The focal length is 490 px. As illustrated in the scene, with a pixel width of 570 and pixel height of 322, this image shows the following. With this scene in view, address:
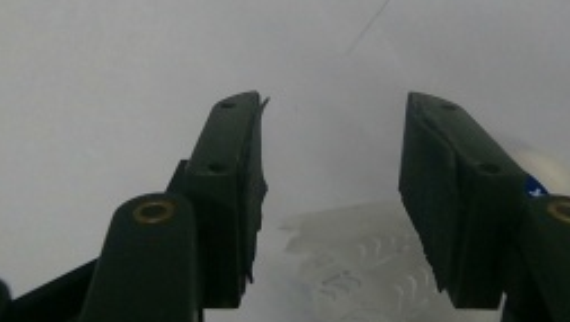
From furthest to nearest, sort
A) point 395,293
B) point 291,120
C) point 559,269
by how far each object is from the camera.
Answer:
point 291,120 > point 395,293 > point 559,269

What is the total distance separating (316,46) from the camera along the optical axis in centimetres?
17.8

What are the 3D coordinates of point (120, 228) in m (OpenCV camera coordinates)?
(-0.023, 0.009, 0.071)

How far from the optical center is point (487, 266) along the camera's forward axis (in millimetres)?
77

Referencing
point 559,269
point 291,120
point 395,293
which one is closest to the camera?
point 559,269

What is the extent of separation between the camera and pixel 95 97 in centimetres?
18.8

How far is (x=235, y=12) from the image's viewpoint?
0.616ft

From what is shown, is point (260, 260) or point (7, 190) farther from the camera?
point (7, 190)

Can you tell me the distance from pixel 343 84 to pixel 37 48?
127mm

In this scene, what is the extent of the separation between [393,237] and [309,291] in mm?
31

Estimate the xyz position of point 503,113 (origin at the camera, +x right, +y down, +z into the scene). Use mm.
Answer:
(73, -16, 160)

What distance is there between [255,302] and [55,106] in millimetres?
108

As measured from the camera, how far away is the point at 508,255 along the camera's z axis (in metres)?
0.07

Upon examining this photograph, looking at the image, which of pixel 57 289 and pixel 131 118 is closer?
pixel 57 289

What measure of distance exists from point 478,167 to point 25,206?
0.16 metres

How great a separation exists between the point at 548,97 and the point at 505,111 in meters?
0.01

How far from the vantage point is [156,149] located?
0.18 meters

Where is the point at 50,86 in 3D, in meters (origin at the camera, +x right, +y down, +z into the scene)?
(-0.093, -0.030, 0.193)

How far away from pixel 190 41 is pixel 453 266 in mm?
141

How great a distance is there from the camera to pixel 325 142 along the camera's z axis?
0.553 feet

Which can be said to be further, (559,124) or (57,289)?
(559,124)

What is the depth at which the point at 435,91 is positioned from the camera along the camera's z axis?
0.17m

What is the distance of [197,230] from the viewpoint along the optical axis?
0.255ft
